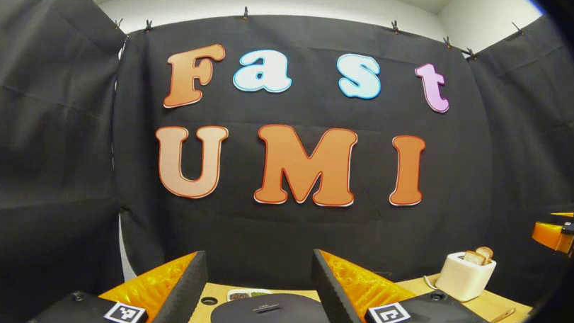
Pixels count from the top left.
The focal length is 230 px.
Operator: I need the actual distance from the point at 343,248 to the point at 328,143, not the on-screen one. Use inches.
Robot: 17.5 inches
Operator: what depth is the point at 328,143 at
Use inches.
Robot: 31.4 inches
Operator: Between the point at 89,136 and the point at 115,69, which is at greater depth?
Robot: the point at 115,69
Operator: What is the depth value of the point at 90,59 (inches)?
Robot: 24.7 inches
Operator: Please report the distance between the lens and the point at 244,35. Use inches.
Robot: 34.5 inches
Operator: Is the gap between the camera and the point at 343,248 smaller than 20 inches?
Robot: no
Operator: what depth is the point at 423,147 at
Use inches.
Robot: 32.1 inches
